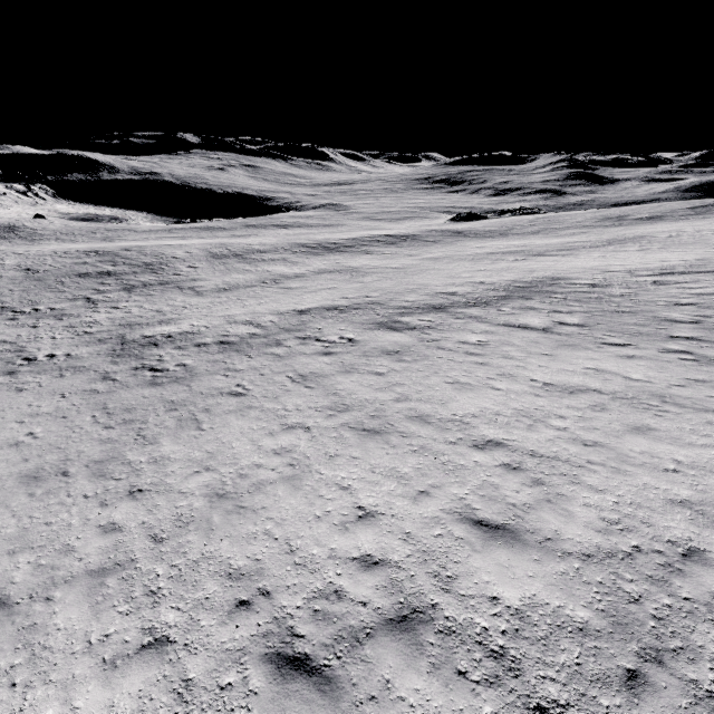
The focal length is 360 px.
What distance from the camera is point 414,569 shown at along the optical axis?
6406mm

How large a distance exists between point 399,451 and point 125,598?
6.37 m

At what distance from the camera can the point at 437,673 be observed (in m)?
4.98

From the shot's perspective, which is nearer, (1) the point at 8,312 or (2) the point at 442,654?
(2) the point at 442,654

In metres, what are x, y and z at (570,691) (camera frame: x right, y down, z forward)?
(2.83, 4.42, 4.72)

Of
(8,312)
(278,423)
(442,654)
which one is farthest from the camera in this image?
(8,312)

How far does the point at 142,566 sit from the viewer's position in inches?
275

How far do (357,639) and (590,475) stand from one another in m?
6.20

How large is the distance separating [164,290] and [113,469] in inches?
984

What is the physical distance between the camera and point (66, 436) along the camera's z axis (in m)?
11.7

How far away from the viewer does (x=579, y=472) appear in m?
8.29

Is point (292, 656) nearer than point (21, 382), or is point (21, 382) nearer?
point (292, 656)

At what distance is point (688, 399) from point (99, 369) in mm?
22857

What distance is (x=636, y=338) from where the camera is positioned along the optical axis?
48.9ft

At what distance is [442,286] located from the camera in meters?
25.5

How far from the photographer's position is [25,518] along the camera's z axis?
847 cm

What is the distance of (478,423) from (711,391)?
24.6 ft

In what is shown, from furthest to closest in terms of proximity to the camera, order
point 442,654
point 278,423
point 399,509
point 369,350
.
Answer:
point 369,350
point 278,423
point 399,509
point 442,654

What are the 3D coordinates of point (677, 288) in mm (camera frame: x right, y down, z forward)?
(18081, -3868, 20125)

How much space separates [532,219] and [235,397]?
212 ft

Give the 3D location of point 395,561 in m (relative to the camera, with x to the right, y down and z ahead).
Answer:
(0.71, 3.77, 6.57)

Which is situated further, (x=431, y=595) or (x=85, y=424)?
(x=85, y=424)

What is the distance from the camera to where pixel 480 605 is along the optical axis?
18.9 feet
